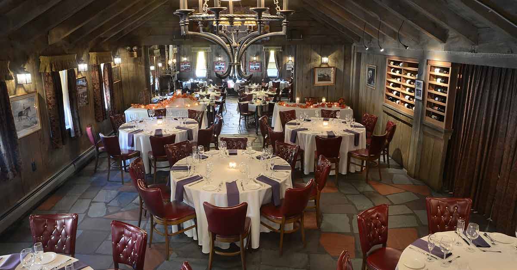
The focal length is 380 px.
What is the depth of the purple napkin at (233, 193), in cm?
466.0
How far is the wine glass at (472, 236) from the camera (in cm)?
342.6
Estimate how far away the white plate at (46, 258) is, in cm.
324.0
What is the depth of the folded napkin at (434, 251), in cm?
346.7
